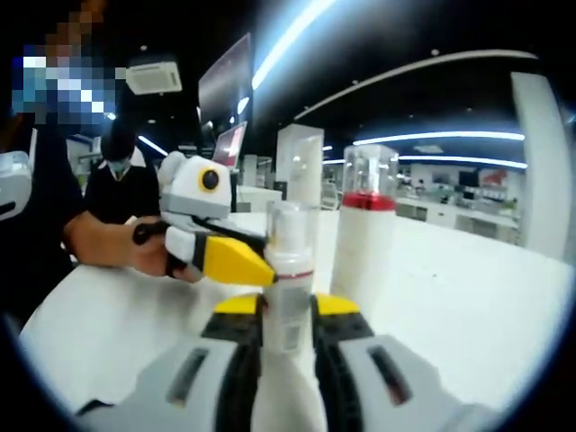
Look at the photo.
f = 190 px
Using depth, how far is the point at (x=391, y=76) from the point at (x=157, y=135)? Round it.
623 centimeters

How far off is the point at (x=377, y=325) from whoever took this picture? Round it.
16 centimeters

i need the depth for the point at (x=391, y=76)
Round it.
210 centimeters

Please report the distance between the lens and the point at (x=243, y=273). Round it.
10 centimeters

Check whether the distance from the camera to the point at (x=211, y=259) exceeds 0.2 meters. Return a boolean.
False

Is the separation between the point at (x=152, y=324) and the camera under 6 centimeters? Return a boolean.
False

